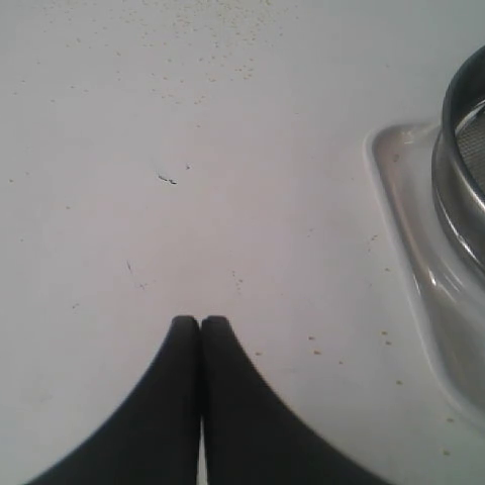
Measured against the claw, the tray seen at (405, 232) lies right.
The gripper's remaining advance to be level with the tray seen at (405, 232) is 148 mm.
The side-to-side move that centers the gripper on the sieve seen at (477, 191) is 120 mm right.
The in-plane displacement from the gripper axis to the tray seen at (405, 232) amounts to 112 mm right and 29 mm down.
